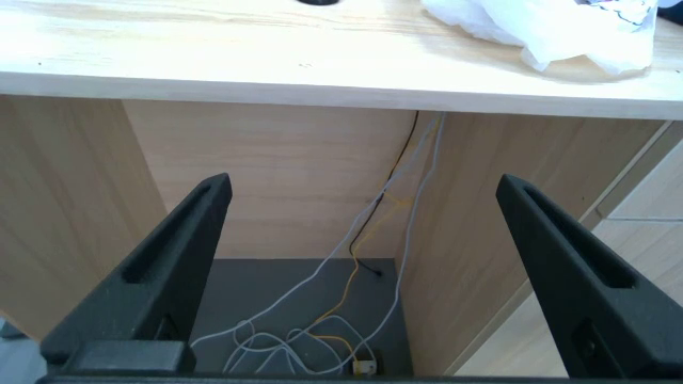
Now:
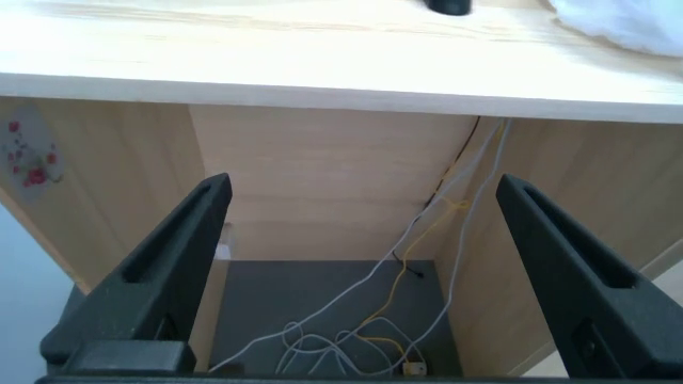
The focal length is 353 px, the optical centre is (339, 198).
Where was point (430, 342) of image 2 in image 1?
[382, 341]
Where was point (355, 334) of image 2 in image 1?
[307, 332]
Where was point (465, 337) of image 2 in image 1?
[415, 335]
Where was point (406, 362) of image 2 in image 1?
[354, 360]
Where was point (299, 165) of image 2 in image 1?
[241, 162]
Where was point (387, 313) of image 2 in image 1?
[341, 311]
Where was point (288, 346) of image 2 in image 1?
[238, 344]
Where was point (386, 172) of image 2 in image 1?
[331, 169]
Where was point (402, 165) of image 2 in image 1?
[346, 162]
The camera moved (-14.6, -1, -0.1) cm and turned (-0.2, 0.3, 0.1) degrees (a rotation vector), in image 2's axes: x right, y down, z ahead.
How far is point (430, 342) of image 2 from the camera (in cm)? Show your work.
Same point in image 1: (382, 341)
Lens distortion: small
With the camera's turn undone = (382, 341) rotated by (0.2, -0.3, -0.1) degrees = (380, 339)
Parallax in x = 380 - 430 = -50 px
Pixels from centre = 380 - 339 = 41 px
Depth = (focal length * move right - pixels from centre * move ahead) / parallax = (353 * (-14.6) - 41 * (-0.1)) / (-50) = (-5153.8 - (-4.1)) / (-50) = -5149.7 / (-50) = 103.0 cm
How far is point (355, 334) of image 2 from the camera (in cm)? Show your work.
Same point in image 1: (307, 332)
Lens distortion: small
With the camera's turn undone = (307, 332) rotated by (0.2, -0.3, -0.1) degrees = (305, 331)
Parallax in x = 305 - 355 = -50 px
Pixels from centre = 305 - 339 = -34 px
Depth = (focal length * move right - pixels from centre * move ahead) / parallax = (353 * (-14.6) - (-34) * (-0.1)) / (-50) = (-5153.8 - 3.4) / (-50) = -5157.2 / (-50) = 103.1 cm
